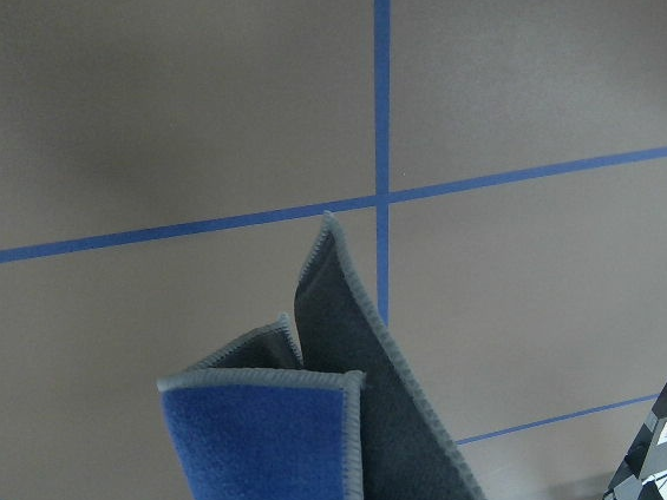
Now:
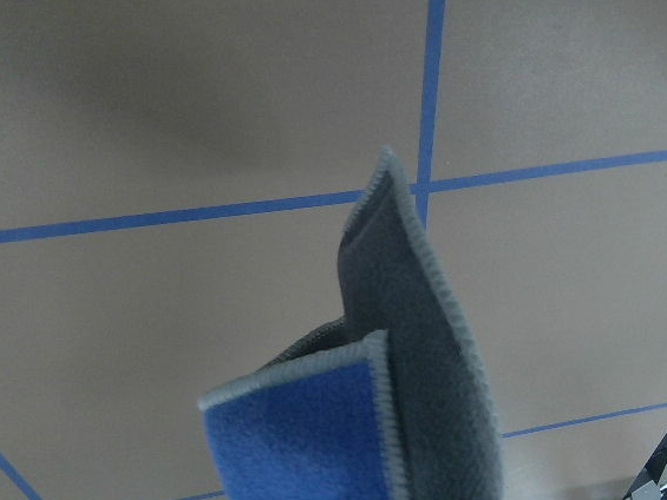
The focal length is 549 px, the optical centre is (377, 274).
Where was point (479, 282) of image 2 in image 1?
[445, 288]
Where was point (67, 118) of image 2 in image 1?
[27, 145]
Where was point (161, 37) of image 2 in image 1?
[115, 64]
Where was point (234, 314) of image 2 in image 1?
[204, 328]
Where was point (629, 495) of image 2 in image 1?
[612, 491]
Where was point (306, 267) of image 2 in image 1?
[272, 279]
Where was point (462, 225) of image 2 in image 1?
[423, 234]
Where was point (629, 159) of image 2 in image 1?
[581, 164]
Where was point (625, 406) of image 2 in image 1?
[598, 402]
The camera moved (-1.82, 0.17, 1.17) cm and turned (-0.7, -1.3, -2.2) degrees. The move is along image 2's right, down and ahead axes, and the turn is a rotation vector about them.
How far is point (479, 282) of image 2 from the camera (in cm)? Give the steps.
Match in image 1: (445, 288)
Lens distortion: small
With the camera's turn undone = (445, 288) rotated by (0.7, 1.3, 2.2) degrees = (457, 284)
Parallax in x = 457 - 479 = -22 px
Pixels from centre = 457 - 377 = 80 px
Depth = (focal length · move right - pixels from centre · move ahead) / parallax = (549 · (-1.82) - 80 · 1.17) / (-22) = (-999.18 - 93.6) / (-22) = -1092.78 / (-22) = 49.7 cm
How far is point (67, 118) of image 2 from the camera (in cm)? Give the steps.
Match in image 1: (27, 145)
Lens distortion: small
With the camera's turn undone = (27, 145) rotated by (0.7, 1.3, 2.2) degrees = (48, 127)
Parallax in x = 48 - 67 = -19 px
Pixels from centre = 48 - 377 = -329 px
Depth = (focal length · move right - pixels from centre · move ahead) / parallax = (549 · (-1.82) - (-329) · 1.17) / (-19) = (-999.18 - (-384.93)) / (-19) = -614.25 / (-19) = 32.3 cm
